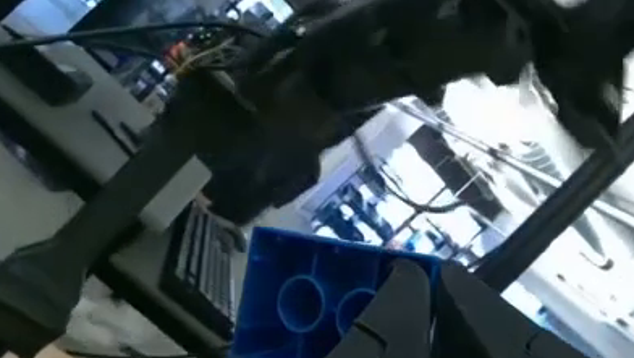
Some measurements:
Prompt: For this image, determine the depth of the spot at pixel column 429, row 339. Give it in cm. No need to be exact. Number only.
Response: 7

Prompt: I'd like the distance from the camera to the spot at pixel column 597, row 247. Give it in cm. No need to be exact. Number only.
Response: 458

Prompt: Does the spot at pixel column 456, row 59 appear deeper in the image than the spot at pixel column 157, row 209? (Y/N)
Response: N

Prompt: I need to know which is nearer the camera, the spot at pixel column 335, row 94 or the spot at pixel column 143, row 297.
Response: spot at pixel column 335, row 94

